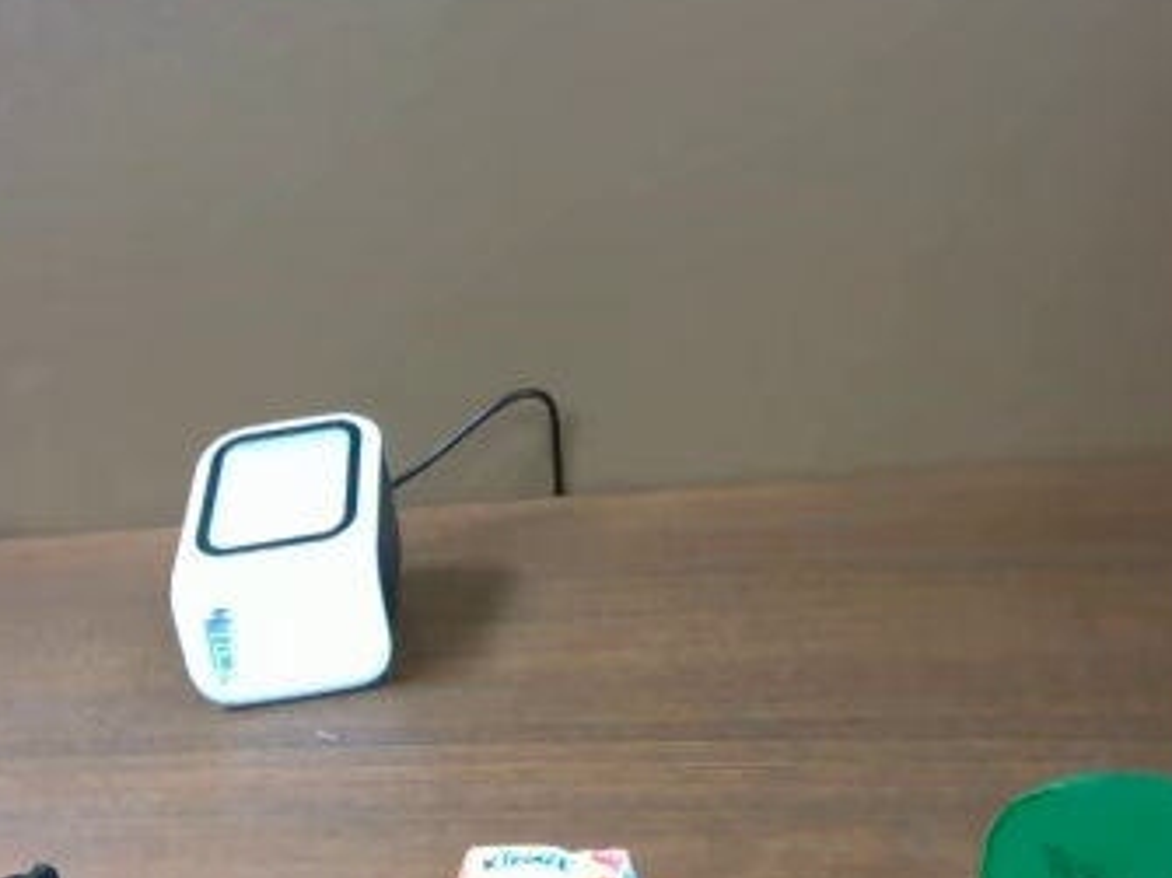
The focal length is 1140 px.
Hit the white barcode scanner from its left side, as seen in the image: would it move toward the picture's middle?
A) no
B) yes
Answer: B
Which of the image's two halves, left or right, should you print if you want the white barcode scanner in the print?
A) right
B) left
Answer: B
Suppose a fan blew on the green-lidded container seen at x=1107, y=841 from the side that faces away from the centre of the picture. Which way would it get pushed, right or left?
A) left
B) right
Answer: A
